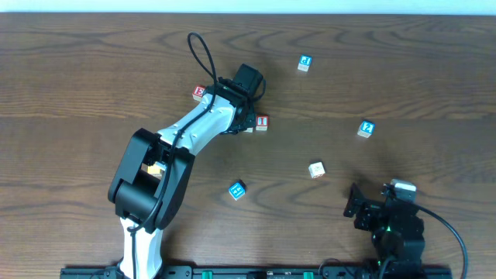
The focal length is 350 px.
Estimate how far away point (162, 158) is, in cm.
52.5
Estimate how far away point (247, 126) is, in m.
0.843
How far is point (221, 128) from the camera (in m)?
0.637
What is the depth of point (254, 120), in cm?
84.4
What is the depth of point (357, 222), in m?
0.738
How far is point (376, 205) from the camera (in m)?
0.720
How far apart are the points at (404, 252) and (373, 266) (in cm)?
12.2
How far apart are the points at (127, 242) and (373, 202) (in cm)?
47.9
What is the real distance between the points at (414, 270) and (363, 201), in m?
0.157
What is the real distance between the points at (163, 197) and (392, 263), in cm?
40.7
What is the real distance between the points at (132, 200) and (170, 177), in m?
0.068
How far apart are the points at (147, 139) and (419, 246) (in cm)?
46.5
